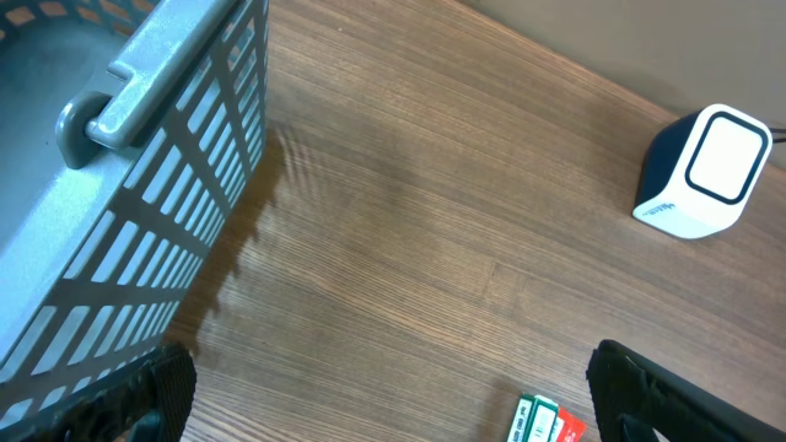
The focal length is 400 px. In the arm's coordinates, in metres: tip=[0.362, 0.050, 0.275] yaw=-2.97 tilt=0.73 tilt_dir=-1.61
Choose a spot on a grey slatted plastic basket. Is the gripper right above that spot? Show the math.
Grey slatted plastic basket: pixel (151, 192)
Going straight down, the gripper lands at: (334, 334)
Error right in the image: about -0.090 m
Error up in the image: about 0.062 m
Image right, in the arm's axes = (cos(yaw), sin(yaw)) = (cos(-2.97), sin(-2.97)) = (-0.985, -0.171)
Image up, in the arm's axes = (-sin(yaw), cos(yaw)) = (0.171, -0.985)
Move = error right * image right + error up * image up = -0.090 * (-0.985, -0.171) + 0.062 * (0.171, -0.985) = (0.099, -0.046) m
Goal = tip + move = (0.362, 0.050) + (0.099, -0.046) = (0.461, 0.004) m
Distance to move = sqrt(0.099^2 + (-0.046)^2) = 0.109 m
Lined up (within 0.02 m)? 0.109 >= 0.02, so no
